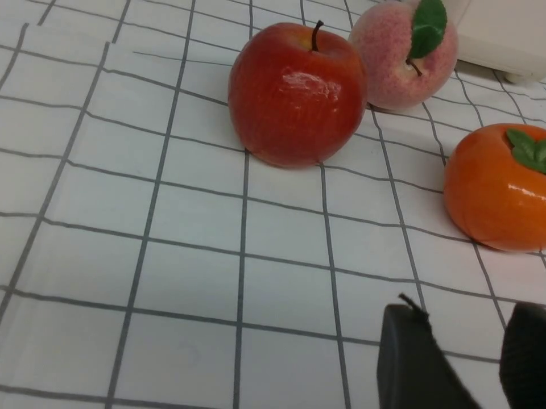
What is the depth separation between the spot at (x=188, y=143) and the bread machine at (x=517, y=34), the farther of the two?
12 centimeters
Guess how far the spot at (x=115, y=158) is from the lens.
28 centimeters
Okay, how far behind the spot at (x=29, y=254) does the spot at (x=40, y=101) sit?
7 centimeters
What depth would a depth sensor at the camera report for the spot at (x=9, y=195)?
24 centimeters
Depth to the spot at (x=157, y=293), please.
23 centimeters
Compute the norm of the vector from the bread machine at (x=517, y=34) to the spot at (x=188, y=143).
29 centimeters
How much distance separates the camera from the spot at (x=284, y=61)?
26 centimeters
